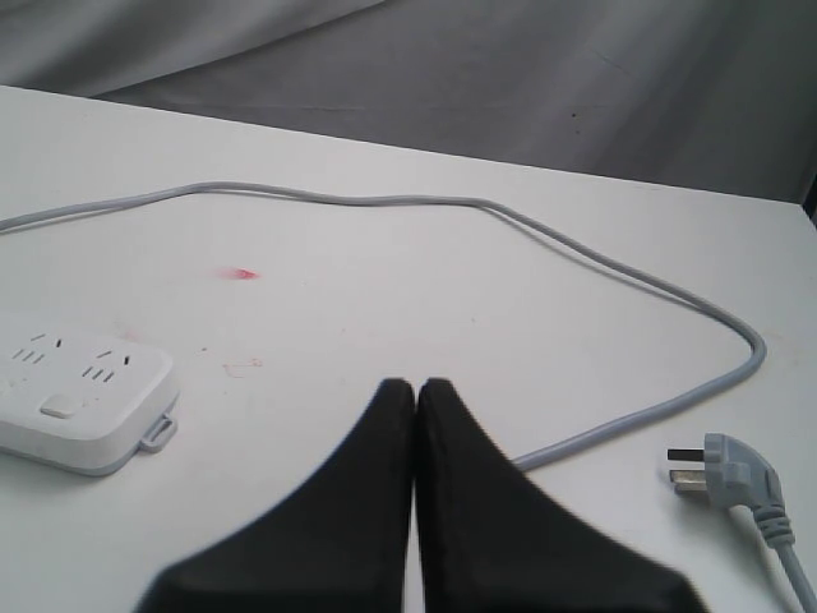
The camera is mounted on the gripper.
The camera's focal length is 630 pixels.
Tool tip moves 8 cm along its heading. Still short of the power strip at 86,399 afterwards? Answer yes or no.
yes
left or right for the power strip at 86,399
left
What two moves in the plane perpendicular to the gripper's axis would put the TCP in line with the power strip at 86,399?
left 15.9 cm, down 9.2 cm
